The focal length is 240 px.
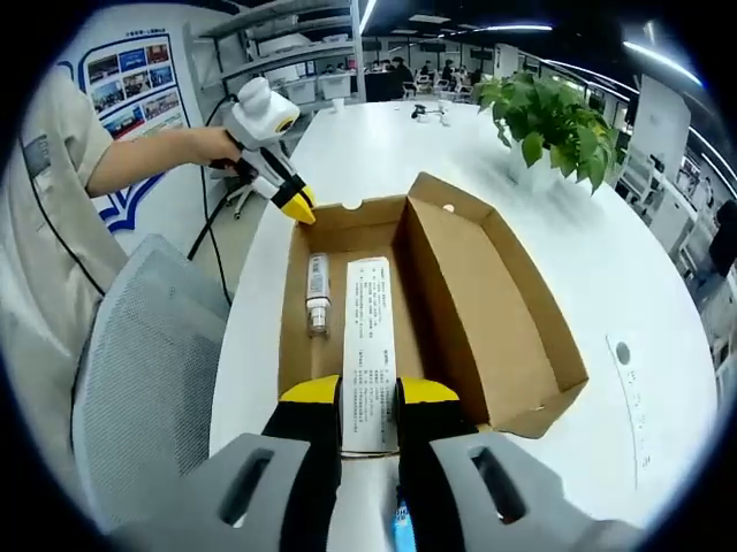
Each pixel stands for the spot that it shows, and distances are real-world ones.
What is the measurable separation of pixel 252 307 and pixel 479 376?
0.999ft

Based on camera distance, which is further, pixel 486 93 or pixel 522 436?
pixel 486 93

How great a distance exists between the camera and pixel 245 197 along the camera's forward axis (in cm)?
194.5

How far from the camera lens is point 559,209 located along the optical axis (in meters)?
0.43

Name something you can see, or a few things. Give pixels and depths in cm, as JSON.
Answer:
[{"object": "white carton", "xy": [369, 345], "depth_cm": 12.2}, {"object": "open box", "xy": [484, 288], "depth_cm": 24.7}]

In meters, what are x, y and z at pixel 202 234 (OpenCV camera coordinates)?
(-1.427, -0.325, 1.701)

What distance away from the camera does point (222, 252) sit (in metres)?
1.62

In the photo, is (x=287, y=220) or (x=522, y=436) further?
(x=287, y=220)

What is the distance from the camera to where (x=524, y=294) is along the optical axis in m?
0.28

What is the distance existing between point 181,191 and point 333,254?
1834 millimetres

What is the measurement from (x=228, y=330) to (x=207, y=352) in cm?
6.5

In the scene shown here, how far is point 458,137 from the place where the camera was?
0.74 meters

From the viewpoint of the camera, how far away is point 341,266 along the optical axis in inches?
14.09

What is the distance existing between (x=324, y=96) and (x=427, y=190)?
2.11m

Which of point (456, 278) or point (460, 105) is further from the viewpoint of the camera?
point (460, 105)

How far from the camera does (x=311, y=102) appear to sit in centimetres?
179.2

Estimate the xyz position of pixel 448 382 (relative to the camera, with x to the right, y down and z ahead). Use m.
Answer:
(0.078, 0.108, 0.212)

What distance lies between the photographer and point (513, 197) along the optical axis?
18.32 inches
